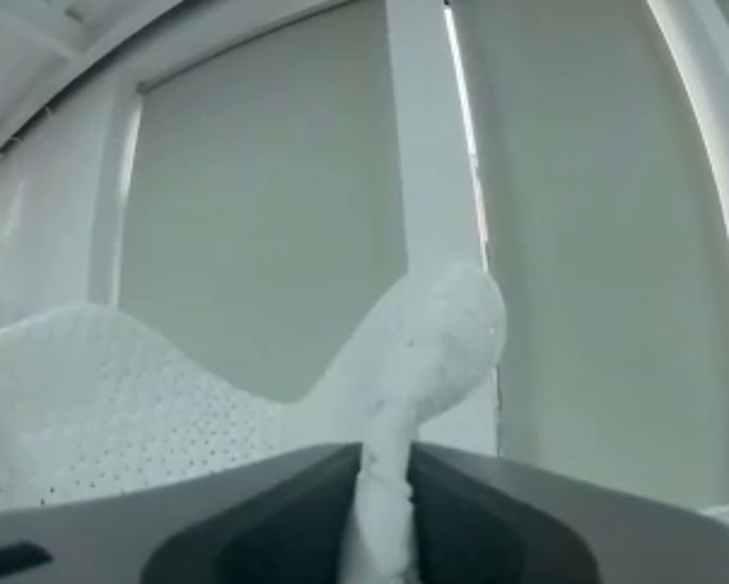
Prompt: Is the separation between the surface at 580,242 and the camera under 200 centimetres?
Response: yes

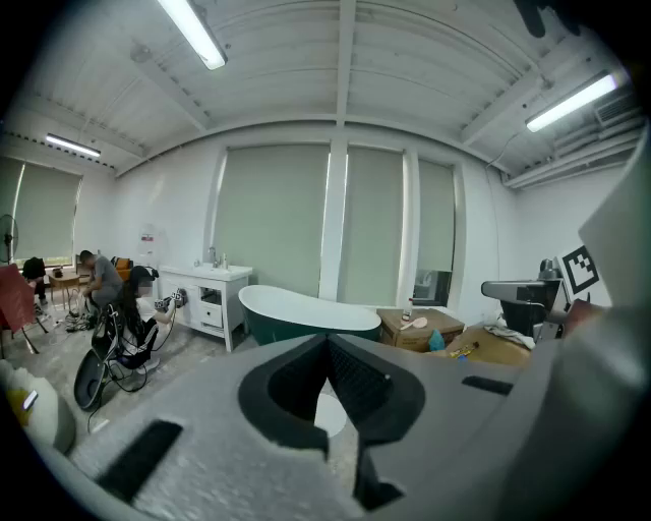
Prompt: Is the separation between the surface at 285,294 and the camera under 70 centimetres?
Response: no

